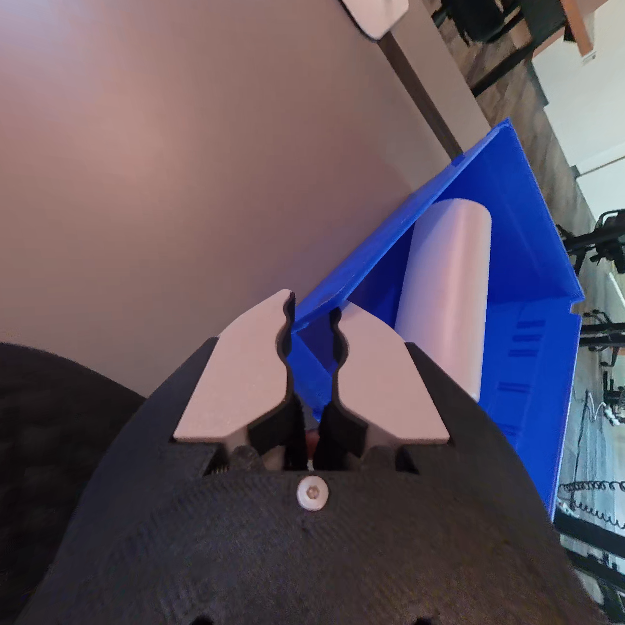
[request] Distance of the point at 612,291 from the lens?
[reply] 3846 mm.
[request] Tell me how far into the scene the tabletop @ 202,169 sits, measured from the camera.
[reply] 185 mm.
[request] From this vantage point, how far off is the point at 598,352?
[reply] 3060 mm.
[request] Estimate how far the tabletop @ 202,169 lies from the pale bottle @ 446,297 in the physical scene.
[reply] 205 mm.
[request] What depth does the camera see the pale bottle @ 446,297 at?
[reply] 207 mm.
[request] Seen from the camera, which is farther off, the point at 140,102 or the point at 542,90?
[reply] The point at 542,90.
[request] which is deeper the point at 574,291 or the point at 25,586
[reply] The point at 574,291.
